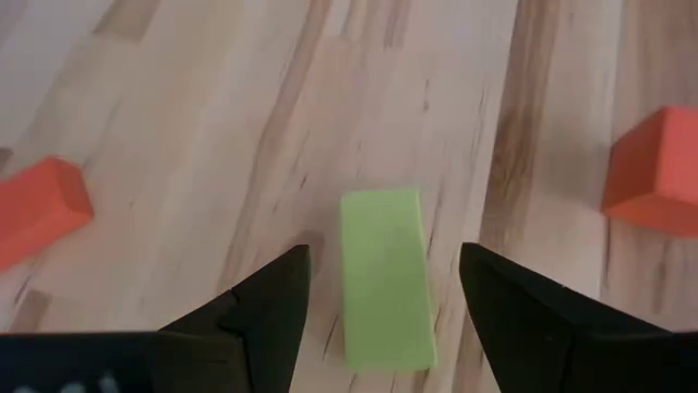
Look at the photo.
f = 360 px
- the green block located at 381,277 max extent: 6 cm
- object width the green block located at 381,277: 3 cm
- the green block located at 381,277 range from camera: 12 cm
